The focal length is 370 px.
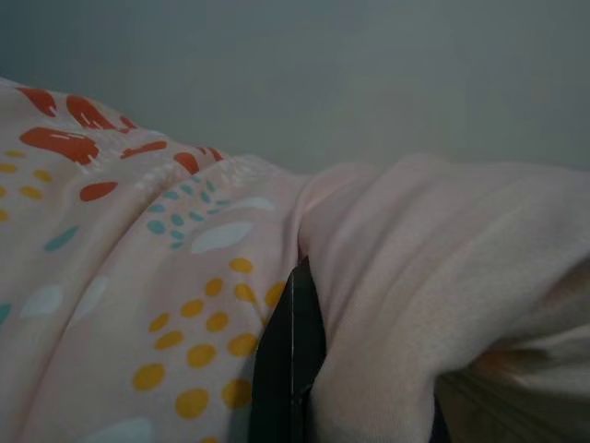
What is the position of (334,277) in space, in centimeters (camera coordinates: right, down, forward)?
(0.9, 1.4, 8.4)

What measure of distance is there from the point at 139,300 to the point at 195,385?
0.101 feet

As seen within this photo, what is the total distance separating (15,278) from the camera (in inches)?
3.98

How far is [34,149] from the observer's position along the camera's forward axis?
14.7 cm

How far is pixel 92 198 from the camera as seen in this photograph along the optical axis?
13.1 centimetres

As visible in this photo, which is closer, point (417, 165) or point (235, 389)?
point (235, 389)

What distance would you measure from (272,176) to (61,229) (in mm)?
82

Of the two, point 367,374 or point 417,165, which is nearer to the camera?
point 367,374

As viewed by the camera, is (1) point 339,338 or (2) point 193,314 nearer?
(1) point 339,338

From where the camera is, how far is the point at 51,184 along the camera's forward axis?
0.135m

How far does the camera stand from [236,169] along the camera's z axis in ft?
0.554

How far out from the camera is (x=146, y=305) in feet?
0.320

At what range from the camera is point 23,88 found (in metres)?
0.181

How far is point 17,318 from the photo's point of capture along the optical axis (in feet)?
0.298

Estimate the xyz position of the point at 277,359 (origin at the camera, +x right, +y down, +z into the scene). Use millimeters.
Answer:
(-4, 27, 71)

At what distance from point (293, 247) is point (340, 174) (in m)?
0.045

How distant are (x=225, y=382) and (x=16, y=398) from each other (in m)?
0.046

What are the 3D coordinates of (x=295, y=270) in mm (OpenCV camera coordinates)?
(0, 14, 94)

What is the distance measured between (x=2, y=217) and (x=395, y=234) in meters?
0.118

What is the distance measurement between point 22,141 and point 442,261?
6.38 inches

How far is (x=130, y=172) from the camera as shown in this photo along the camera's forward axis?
0.481ft
